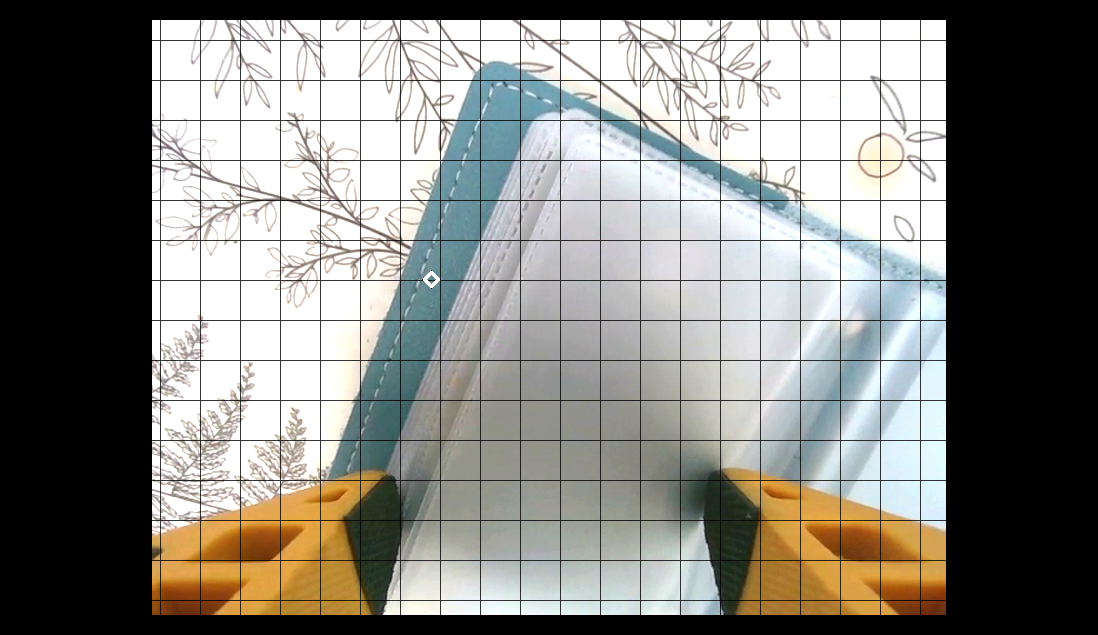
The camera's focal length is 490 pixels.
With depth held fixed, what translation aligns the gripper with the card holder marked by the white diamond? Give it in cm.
2 centimeters left / 4 centimeters up
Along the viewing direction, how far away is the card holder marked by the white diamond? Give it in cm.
9 centimeters
